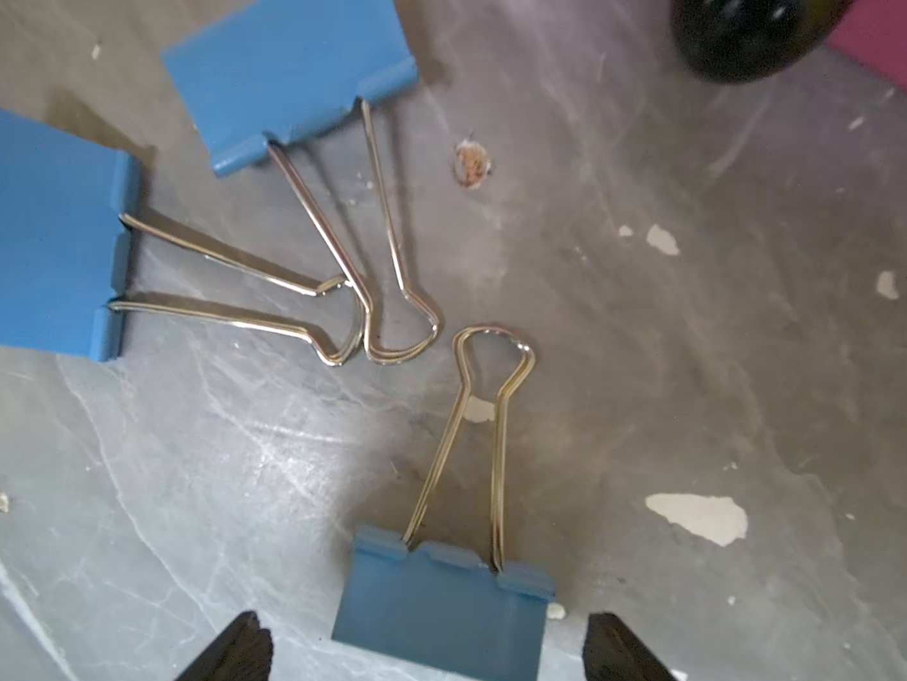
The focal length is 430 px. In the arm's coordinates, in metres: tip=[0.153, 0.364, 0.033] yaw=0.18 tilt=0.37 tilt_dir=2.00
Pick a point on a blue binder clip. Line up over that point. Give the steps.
Blue binder clip: at (429, 609)
Spot straight below the gripper: (424, 602)
Gap right in the image ≈ 0.002 m
Gap up in the image ≈ -0.002 m
Image right, in the arm's axes = (cos(yaw), sin(yaw)) = (cos(0.18), sin(0.18)) = (0.984, 0.179)
Image up, in the arm's axes = (-sin(yaw), cos(yaw)) = (-0.179, 0.984)
Move = gap right × image right + gap up × image up = 0.002 × (0.984, 0.179) + (-0.002) × (-0.179, 0.984) = (0.002, -0.002) m
Goal = tip + move = (0.153, 0.364) + (0.002, -0.002) = (0.155, 0.362) m
Distance to move = √(0.002² + (-0.002)²) = 0.003 m
Lined up before moving (within 0.02 m)? 0.003 < 0.02, so yes
